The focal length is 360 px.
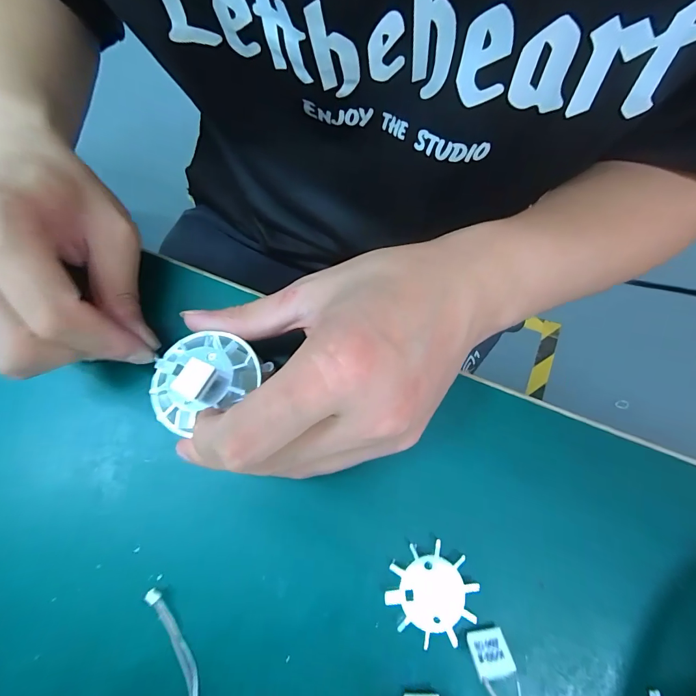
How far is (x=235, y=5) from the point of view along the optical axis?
18.9 centimetres

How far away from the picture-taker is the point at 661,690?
0.15 m

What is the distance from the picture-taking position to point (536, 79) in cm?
17.4

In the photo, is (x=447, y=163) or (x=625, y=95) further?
(x=447, y=163)

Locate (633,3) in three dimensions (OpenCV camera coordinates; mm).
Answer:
(111, -134, 142)

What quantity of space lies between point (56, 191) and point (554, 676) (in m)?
0.31

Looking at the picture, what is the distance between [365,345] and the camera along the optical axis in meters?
0.12

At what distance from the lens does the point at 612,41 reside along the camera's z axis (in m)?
0.15

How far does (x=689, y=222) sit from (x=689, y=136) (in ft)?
0.19

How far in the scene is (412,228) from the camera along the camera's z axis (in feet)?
0.85

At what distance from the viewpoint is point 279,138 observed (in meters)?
0.28

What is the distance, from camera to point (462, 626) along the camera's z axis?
0.16 m

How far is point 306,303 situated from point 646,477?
19.5cm

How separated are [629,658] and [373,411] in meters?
0.17

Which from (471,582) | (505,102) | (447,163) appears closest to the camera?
(471,582)

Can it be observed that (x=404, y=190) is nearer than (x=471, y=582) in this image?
No

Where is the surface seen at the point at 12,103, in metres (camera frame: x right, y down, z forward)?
(-0.178, -0.130, 0.192)

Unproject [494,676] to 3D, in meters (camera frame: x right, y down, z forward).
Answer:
(0.060, 0.134, 0.149)

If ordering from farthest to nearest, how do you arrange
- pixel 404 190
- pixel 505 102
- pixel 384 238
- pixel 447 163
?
pixel 384 238, pixel 404 190, pixel 447 163, pixel 505 102

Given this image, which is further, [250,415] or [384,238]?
[384,238]

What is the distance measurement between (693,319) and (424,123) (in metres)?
0.30

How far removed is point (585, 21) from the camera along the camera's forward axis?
0.15m
